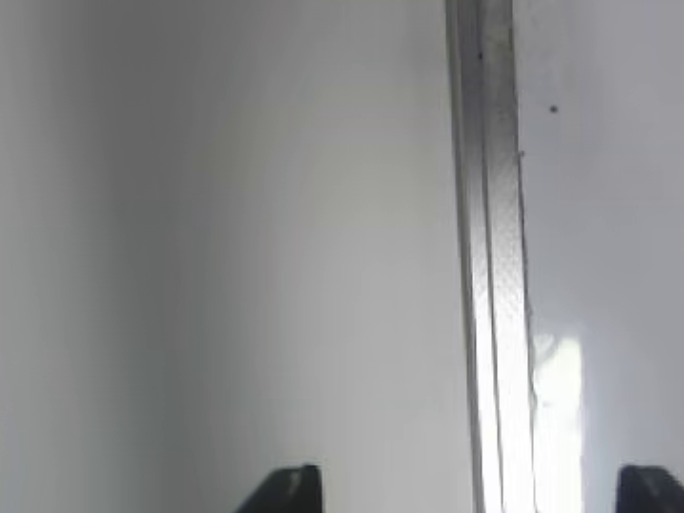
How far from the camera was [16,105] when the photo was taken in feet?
0.968

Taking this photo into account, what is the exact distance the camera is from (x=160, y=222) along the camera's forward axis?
0.296 m

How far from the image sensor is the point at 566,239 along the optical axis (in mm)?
284

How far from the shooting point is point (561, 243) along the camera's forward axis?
0.285 m

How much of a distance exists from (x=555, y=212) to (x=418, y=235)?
0.043 metres

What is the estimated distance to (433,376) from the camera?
29.6 cm

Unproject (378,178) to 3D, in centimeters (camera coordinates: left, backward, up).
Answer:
(-1.1, -28.9, 2.4)

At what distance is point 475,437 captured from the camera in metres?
0.294

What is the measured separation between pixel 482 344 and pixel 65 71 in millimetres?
150

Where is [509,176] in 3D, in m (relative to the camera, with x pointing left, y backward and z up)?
(-0.051, -0.283, 0.025)

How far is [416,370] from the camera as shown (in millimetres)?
296

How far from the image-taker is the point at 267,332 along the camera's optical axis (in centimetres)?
29.8

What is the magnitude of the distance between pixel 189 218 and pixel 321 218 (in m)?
0.040

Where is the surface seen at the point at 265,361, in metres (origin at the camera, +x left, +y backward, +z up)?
(0.024, -0.299, -0.033)

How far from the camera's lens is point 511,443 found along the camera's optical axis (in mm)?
291

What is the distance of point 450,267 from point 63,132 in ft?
0.406

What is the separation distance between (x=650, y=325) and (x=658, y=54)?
0.083 metres

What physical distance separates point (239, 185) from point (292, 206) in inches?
0.68
